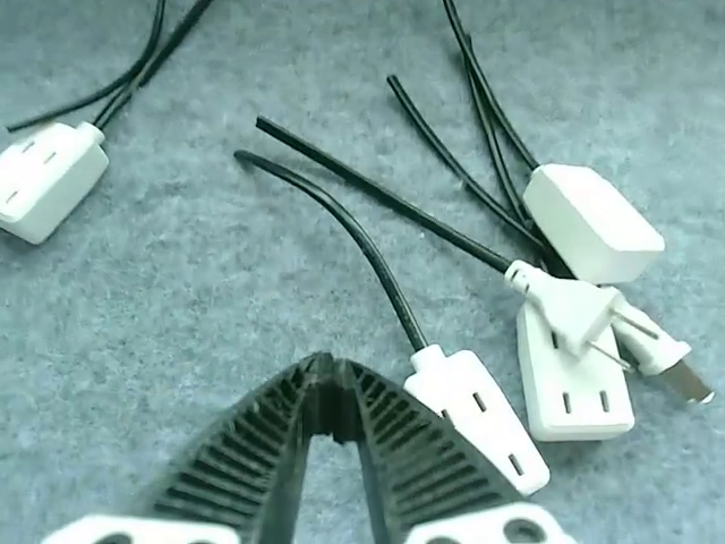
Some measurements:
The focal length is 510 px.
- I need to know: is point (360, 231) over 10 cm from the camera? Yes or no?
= yes
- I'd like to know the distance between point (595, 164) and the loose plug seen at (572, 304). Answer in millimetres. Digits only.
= 88
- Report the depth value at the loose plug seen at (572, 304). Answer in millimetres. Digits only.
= 171
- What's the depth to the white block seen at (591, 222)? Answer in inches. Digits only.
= 7.2
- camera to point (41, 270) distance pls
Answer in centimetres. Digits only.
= 21.5
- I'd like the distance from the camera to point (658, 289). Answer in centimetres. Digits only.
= 20.7
